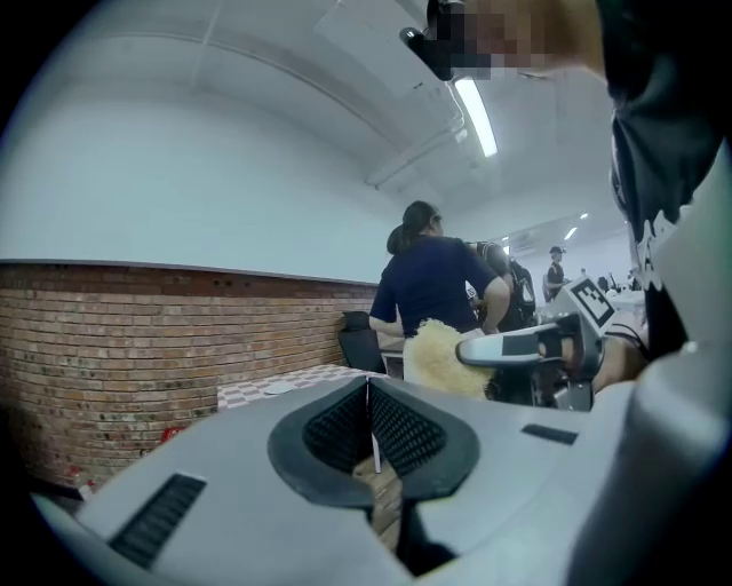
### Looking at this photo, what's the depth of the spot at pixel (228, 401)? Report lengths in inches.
around 23.7 in

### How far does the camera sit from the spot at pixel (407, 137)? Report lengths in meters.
around 1.785 m

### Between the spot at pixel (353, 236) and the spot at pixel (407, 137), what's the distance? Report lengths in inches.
around 63.9 in

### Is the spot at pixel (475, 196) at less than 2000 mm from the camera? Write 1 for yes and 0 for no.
0

